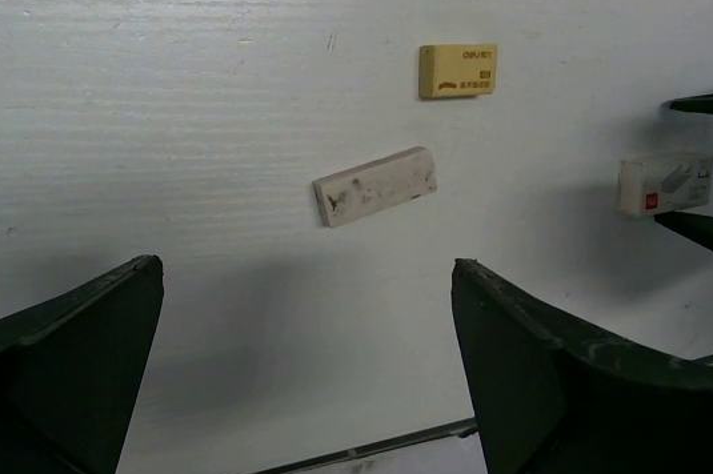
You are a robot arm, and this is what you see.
Is the gripper currently to the right of the dirty white eraser near (364, 191), so that it must move left?
a: Yes b: No
Answer: b: No
Project the fingertip-to-dirty white eraser near (364, 191) vector onto the approach axis: how long is it?
a: 4.6 centimeters b: 3.1 centimeters c: 2.1 centimeters d: 6.8 centimeters
Answer: d: 6.8 centimeters
